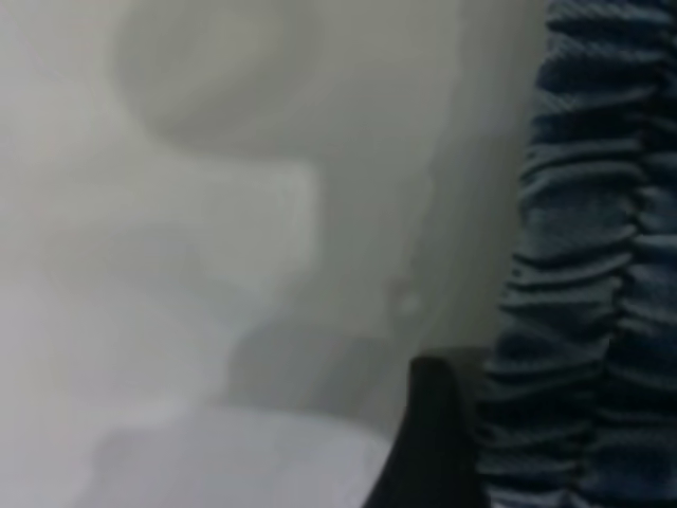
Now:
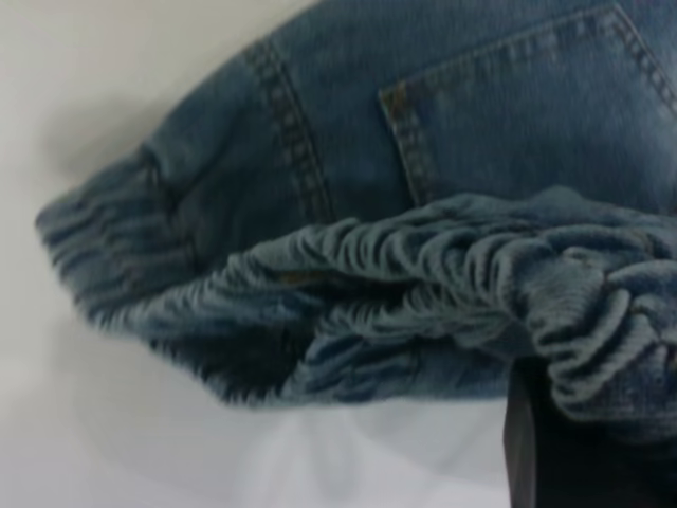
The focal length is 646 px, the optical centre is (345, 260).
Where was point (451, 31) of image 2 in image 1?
out of view
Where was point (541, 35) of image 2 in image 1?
out of view
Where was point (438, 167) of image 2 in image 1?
out of view
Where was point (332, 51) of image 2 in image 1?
out of view
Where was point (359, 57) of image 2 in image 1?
out of view
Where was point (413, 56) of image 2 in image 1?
out of view
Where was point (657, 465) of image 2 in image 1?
on the gripper
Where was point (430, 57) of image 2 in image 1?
out of view
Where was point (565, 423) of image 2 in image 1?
on the gripper
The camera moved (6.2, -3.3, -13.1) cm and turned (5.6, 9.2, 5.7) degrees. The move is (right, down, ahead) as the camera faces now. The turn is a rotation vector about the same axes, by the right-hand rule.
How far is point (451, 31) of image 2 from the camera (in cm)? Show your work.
Match in image 1: out of view, so can't triangulate
Estimated depth ~ 24.5 cm
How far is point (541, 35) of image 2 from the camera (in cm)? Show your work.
Match in image 1: out of view, so can't triangulate
Estimated depth ~ 24.8 cm
